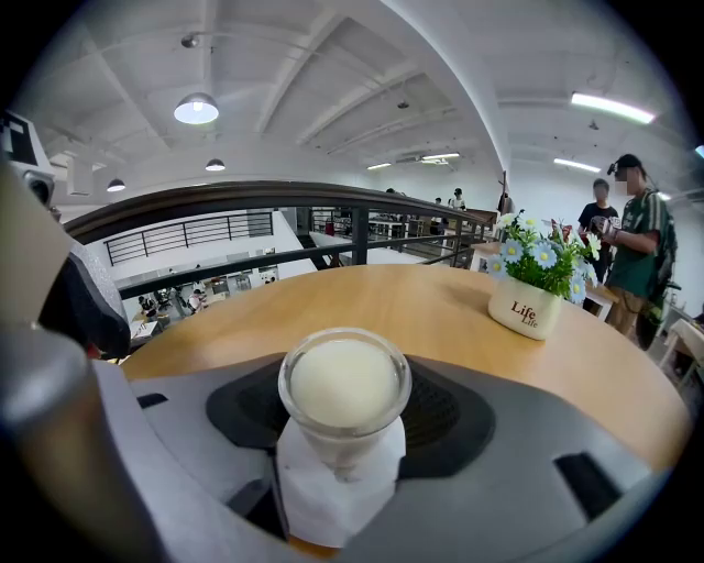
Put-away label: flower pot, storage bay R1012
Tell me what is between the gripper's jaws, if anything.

A small clear cup of creamy white liquid is between the gripper's jaws.

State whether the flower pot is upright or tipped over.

The flower pot is standing upright.

Find which of pixel column 213, row 222 and pixel column 355, row 272 lies farther from the camera. Return JSON.

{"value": "pixel column 213, row 222"}

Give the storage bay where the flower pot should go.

The flower pot should go in storage bay R1012.

0.05 metres — is the cream-coloured drink seen at column 344, row 385 closer than that to the camera? Return JSON.

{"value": false}

Under 2 metres from the camera, pixel column 410, row 159? Return JSON.

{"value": false}

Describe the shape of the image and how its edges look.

It is a wide fisheye view with curved distortion and dark corners.

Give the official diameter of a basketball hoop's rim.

18 inches (about 46 cm)

